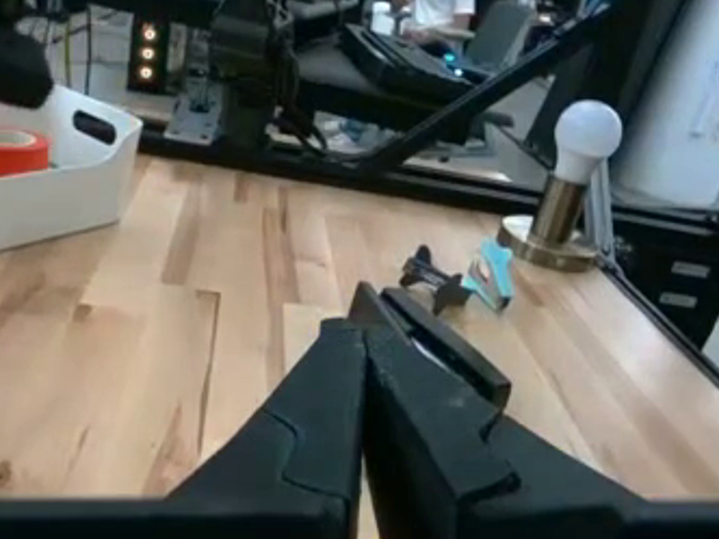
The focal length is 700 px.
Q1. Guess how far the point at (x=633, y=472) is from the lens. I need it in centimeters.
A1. Estimated at 42.2 centimeters.

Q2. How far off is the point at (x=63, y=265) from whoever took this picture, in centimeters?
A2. The point at (x=63, y=265) sits about 47.0 centimeters away.

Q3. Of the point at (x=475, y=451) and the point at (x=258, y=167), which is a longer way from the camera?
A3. Probably the point at (x=258, y=167).

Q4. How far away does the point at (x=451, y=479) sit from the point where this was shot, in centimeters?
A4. Maybe 6.5 centimeters.

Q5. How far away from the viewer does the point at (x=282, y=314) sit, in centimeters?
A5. The camera is 48.7 centimeters from the point at (x=282, y=314).

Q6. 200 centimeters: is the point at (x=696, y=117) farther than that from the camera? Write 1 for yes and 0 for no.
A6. 1

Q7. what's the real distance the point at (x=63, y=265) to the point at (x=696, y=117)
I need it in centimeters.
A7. Looks like 382.6 centimeters.

